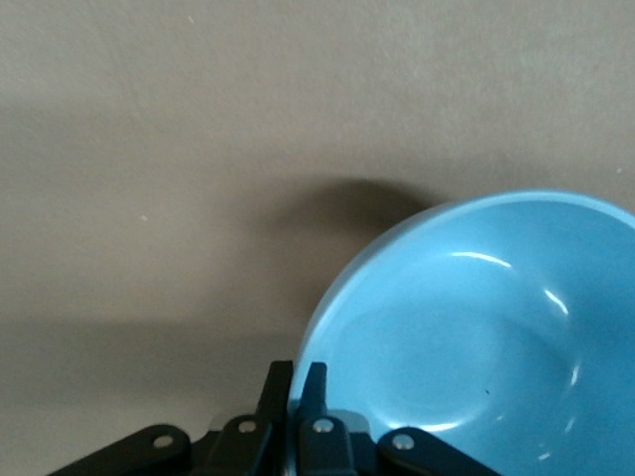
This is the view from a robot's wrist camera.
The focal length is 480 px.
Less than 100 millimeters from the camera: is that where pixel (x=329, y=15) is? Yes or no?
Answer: No.
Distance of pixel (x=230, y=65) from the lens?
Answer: 160 millimeters.
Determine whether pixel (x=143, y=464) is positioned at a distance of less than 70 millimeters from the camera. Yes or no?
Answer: No.
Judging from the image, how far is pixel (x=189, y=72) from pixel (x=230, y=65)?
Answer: 14 millimeters.
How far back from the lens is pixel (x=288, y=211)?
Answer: 177 millimeters.
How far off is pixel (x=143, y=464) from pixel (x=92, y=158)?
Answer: 100 millimeters.
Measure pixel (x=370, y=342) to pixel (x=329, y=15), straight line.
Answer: 117 millimeters.
